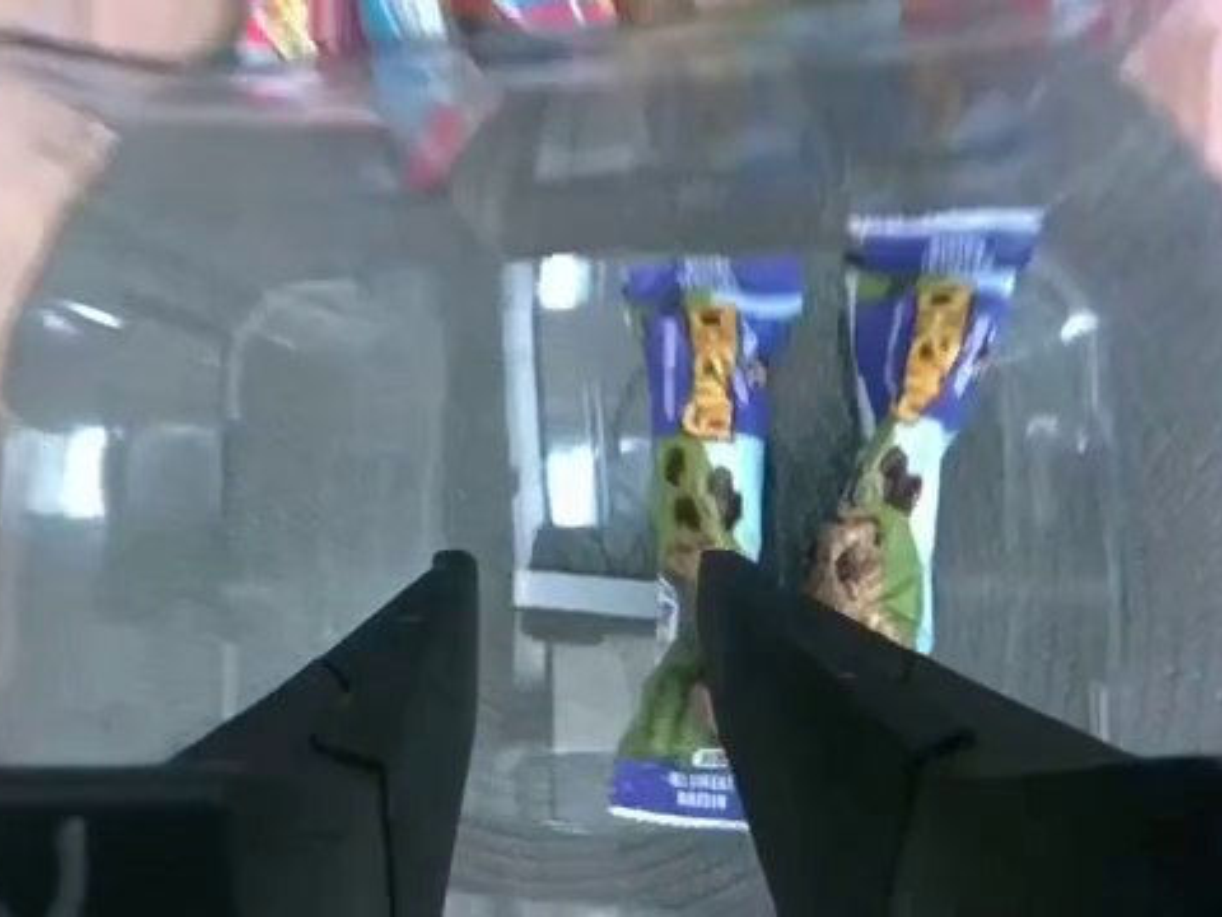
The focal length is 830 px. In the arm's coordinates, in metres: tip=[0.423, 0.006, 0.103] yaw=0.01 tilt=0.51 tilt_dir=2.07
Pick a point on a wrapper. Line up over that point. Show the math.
Wrapper: pixel (721, 304)
Where the gripper would land: (669, 562)
Offset right in the image ≈ 0.014 m
Offset up in the image ≈ 0.059 m
Image right, in the arm's axes = (cos(yaw), sin(yaw)) = (cos(0.01), sin(0.01)) = (1.000, 0.010)
Image up, in the arm's axes = (-sin(yaw), cos(yaw)) = (-0.010, 1.000)
Move = offset right × image right + offset up × image up = 0.014 × (1.000, 0.010) + 0.059 × (-0.010, 1.000) = (0.013, 0.059) m
Target = tip + move = (0.423, 0.006) + (0.013, 0.059) = (0.436, 0.065) m
Length of the move = √(0.013² + 0.059²) = 0.060 m
Already lined up (within 0.02 m)? 0.060 ≥ 0.02, so no
